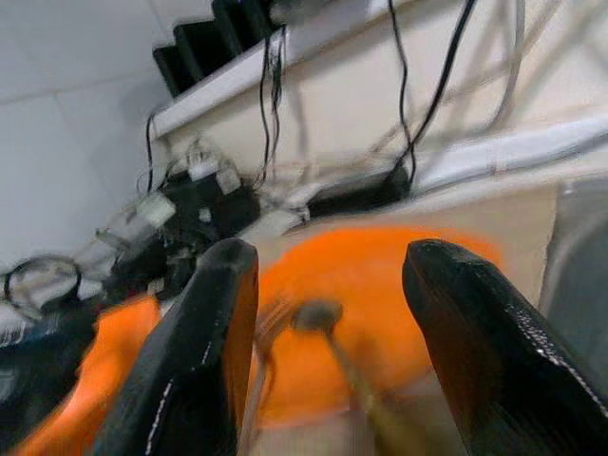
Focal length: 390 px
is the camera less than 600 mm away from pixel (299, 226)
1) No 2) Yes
2
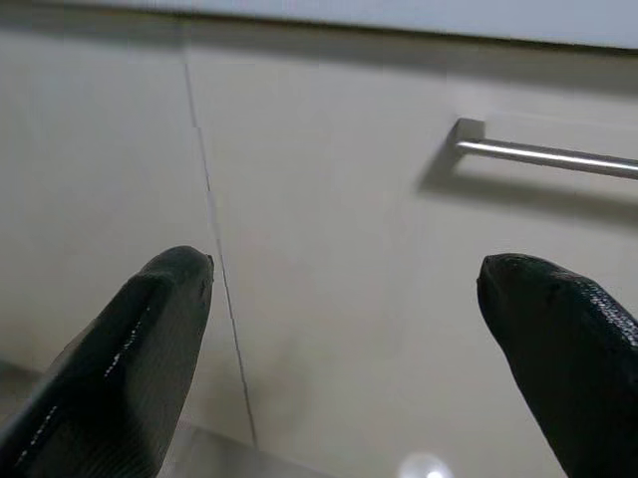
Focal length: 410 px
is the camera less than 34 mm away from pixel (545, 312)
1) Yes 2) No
2
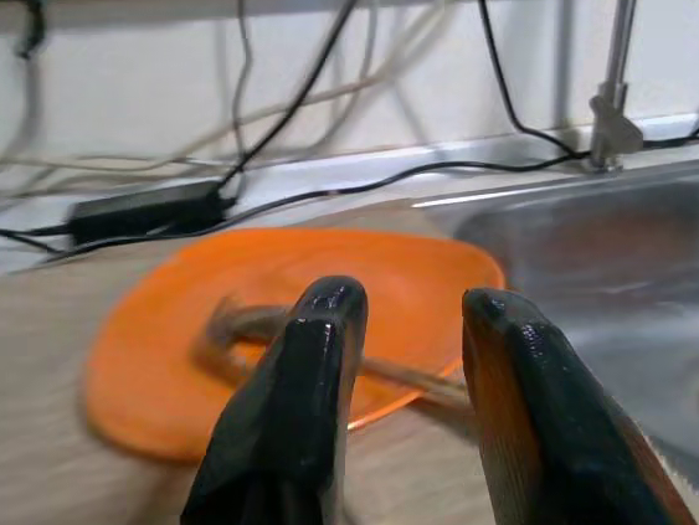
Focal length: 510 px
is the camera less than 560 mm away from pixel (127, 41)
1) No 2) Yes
2
